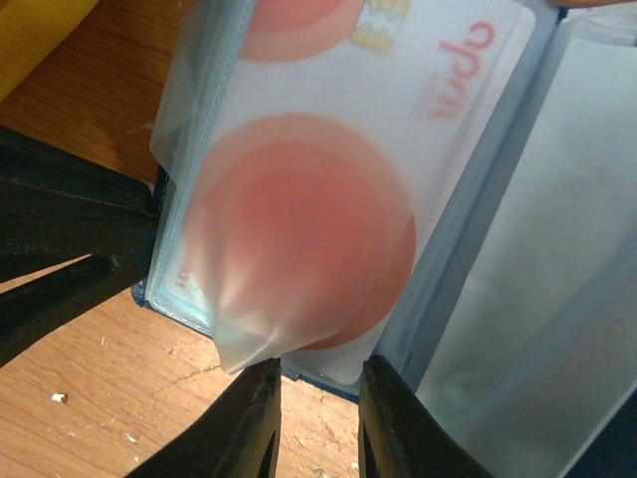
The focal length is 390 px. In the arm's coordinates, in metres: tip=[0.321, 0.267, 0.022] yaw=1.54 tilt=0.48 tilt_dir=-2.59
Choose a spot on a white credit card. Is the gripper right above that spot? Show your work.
White credit card: pixel (329, 200)
Spot straight below the gripper: (324, 369)
Gap right in the image ≈ 0.004 m
Gap up in the image ≈ 0.041 m
Image right, in the arm's axes = (cos(yaw), sin(yaw)) = (cos(1.54), sin(1.54)) = (0.031, 1.000)
Image up, in the arm's axes = (-sin(yaw), cos(yaw)) = (-1.000, 0.031)
Move = gap right × image right + gap up × image up = 0.004 × (0.031, 1.000) + 0.041 × (-1.000, 0.031) = (-0.041, 0.005) m
Goal = tip + move = (0.321, 0.267) + (-0.041, 0.005) = (0.280, 0.272) m
Distance to move = √((-0.041)² + 0.005²) = 0.041 m
Lined up (within 0.02 m)? 0.041 ≥ 0.02, so no
